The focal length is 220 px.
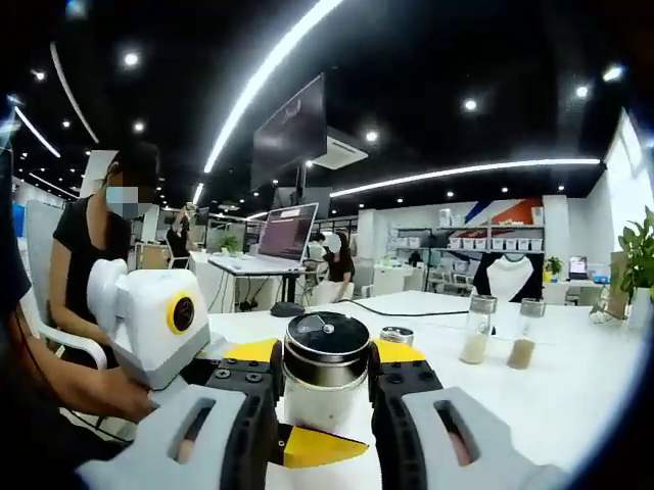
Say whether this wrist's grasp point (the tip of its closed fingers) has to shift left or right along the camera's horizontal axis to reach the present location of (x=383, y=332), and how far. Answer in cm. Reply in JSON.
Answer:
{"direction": "right", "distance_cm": 6.3}

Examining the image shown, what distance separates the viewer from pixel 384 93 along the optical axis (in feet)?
6.764

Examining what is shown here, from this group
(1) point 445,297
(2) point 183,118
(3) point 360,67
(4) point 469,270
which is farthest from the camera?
(4) point 469,270

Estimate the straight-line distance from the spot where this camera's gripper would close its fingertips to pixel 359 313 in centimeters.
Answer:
54.7

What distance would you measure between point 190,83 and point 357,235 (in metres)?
5.210

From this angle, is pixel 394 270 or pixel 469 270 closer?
pixel 394 270

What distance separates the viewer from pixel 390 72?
5.600ft

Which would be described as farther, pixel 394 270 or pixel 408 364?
pixel 394 270

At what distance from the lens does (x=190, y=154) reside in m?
3.626

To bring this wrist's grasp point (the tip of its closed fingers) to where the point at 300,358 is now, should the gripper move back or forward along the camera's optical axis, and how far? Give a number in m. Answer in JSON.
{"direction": "back", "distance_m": 0.038}

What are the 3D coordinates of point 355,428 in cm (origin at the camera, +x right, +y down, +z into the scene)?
(3.2, 19.1, 16.2)

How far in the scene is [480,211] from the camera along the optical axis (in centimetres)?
424.8

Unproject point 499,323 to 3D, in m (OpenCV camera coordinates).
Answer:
(0.540, 0.243, 0.472)

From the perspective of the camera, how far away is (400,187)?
16.891ft

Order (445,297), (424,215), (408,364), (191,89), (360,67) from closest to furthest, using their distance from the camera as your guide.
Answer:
(408,364)
(445,297)
(360,67)
(191,89)
(424,215)

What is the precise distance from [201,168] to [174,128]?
1730 mm

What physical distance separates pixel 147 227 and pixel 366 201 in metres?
6.416

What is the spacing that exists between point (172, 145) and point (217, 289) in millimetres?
3441

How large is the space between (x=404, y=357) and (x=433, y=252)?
3.920 m

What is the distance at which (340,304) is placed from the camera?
74.0 cm

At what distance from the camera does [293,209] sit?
86.8cm

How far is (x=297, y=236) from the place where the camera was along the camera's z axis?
78.8cm

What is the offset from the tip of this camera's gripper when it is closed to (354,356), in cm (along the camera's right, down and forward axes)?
(0.2, -0.3, -3.7)

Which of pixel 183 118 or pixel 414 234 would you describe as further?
pixel 414 234

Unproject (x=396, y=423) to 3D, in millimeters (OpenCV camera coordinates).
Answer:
(21, 51, 43)

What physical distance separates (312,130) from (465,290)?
13.771 ft

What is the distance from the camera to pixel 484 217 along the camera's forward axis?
4.124 m
